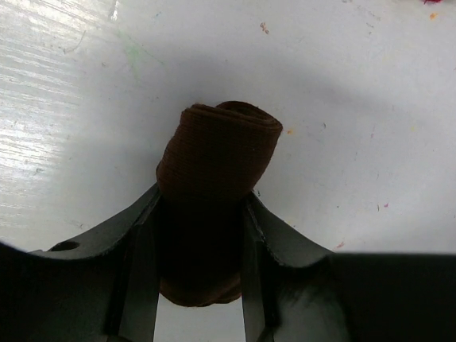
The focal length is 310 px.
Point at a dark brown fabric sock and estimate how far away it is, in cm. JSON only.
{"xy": [219, 151], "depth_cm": 11.6}
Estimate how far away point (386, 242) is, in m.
0.222
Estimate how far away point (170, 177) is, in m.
0.122
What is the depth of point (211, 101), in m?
0.155
